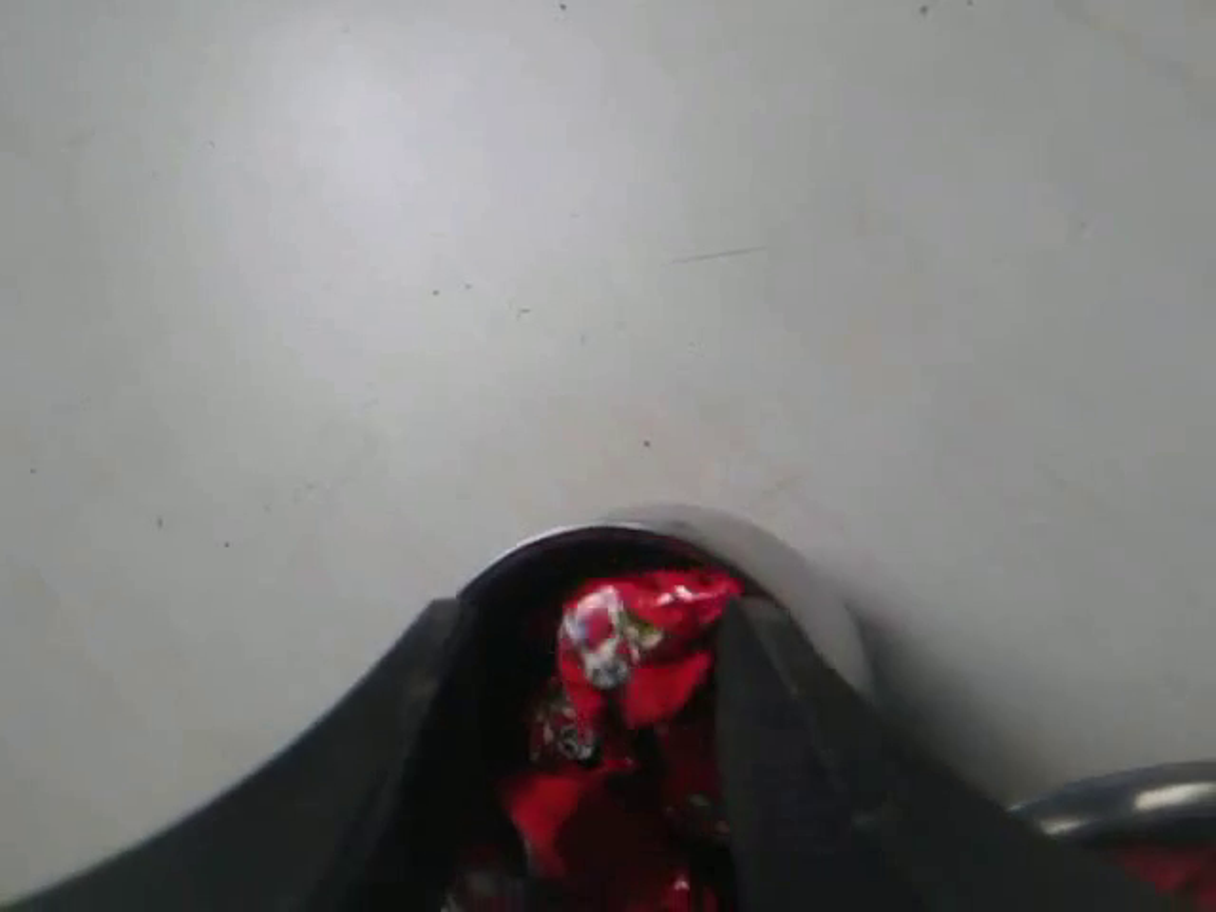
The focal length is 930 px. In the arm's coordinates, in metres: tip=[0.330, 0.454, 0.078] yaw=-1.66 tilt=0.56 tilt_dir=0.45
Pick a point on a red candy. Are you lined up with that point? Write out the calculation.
Red candy: at (637, 637)
Going straight down, the gripper lands at: (640, 647)
Gap right in the picture ≈ 0.000 m
Gap up in the picture ≈ 0.001 m
Picture right, in the arm's axes = (cos(yaw), sin(yaw)) = (cos(-1.66), sin(-1.66)) = (-0.089, -0.996)
Picture up, in the arm's axes = (-sin(yaw), cos(yaw)) = (0.996, -0.089)
Move = gap right × picture right + gap up × picture up = 0.000 × (-0.089, -0.996) + 0.001 × (0.996, -0.089) = (0.001, 0.000) m
New position = tip + move = (0.330, 0.454) + (0.001, 0.000) = (0.331, 0.454) m
Length of the move = √(0.001² + 0.000²) = 0.001 m
Lined up (within 0.02 m)? 0.001 < 0.02, so yes
